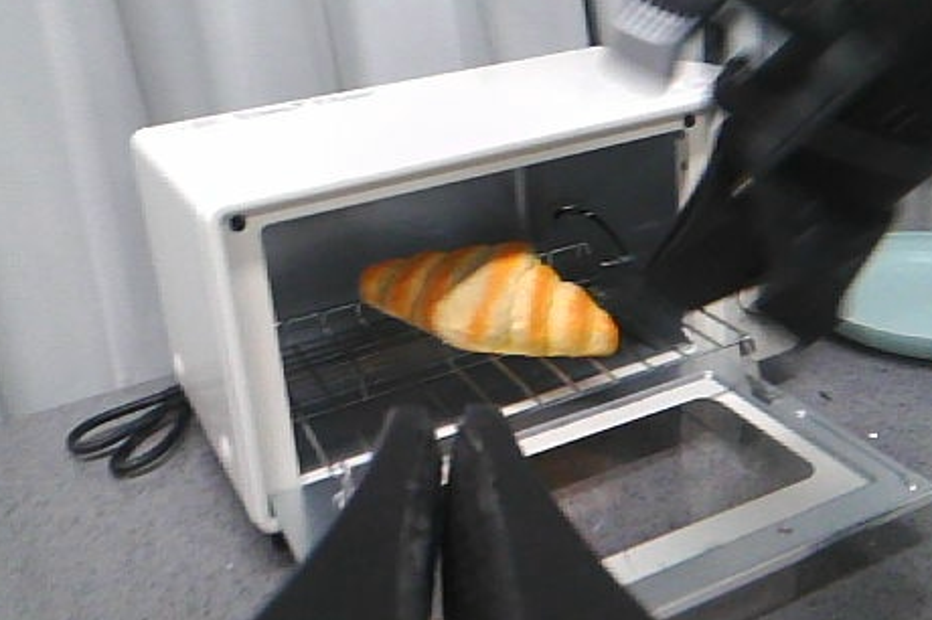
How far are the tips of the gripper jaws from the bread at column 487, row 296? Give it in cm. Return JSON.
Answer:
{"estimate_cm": 42.8}
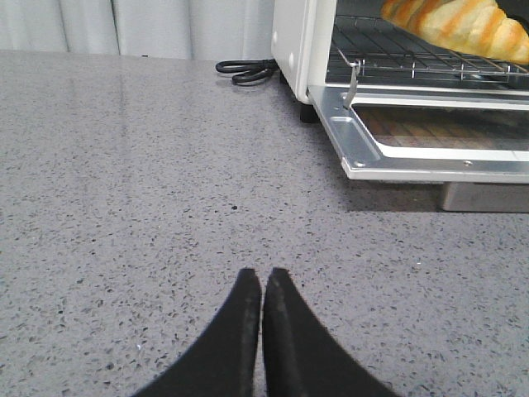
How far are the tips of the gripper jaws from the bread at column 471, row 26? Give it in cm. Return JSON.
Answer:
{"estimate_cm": 35.9}
